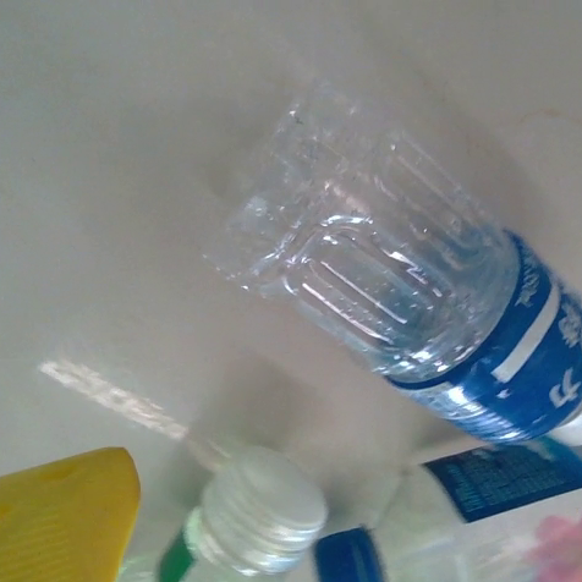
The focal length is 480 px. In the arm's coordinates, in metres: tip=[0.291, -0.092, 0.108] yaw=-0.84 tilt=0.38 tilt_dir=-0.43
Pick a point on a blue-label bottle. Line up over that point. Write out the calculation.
Blue-label bottle: pixel (451, 318)
Where the gripper would land: (274, 319)
Error right in the picture ≈ 0.046 m
Error up in the picture ≈ 0.010 m
Picture right, in the arm's axes = (cos(yaw), sin(yaw)) = (cos(-0.84), sin(-0.84)) = (0.667, -0.745)
Picture up, in the arm's axes = (-sin(yaw), cos(yaw)) = (0.745, 0.667)
Move = error right × picture right + error up × picture up = 0.046 × (0.667, -0.745) + 0.010 × (0.745, 0.667) = (0.038, -0.028) m
New position = tip + move = (0.291, -0.092) + (0.038, -0.028) = (0.329, -0.120) m
Length of the move = √(0.038² + (-0.028)²) = 0.047 m
Lined up before moving (within 0.02 m)? 0.047 ≥ 0.02, so no
